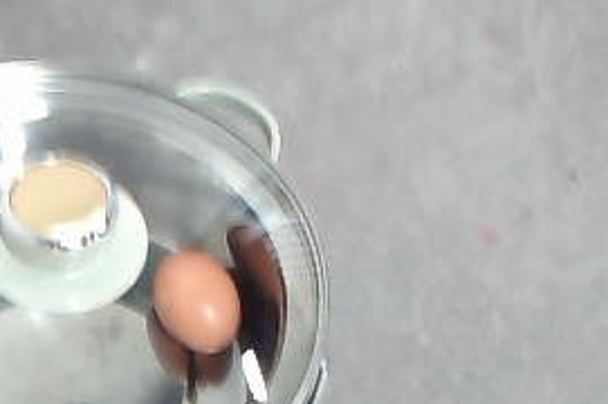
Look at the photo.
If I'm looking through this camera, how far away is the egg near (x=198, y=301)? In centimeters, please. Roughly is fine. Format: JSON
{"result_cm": 52}
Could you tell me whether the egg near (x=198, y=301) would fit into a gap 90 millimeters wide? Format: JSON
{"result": true}
